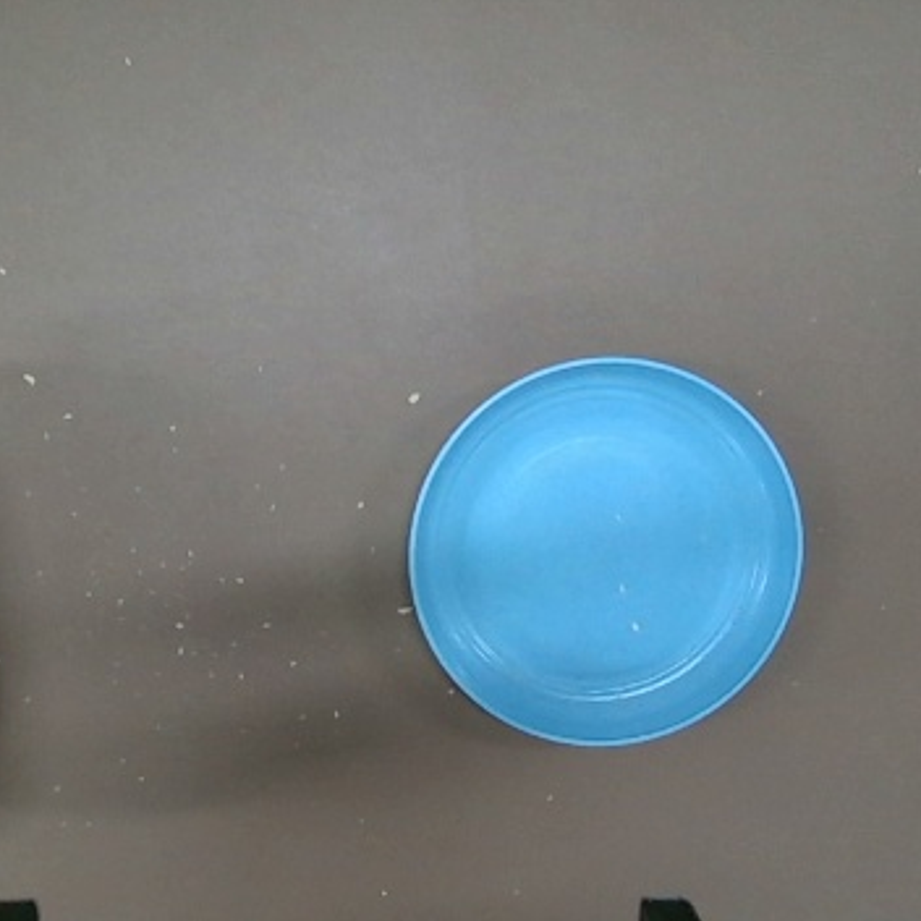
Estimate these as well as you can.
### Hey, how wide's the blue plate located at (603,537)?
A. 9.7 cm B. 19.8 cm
B. 19.8 cm

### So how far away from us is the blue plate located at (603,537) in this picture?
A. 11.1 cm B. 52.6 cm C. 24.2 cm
B. 52.6 cm

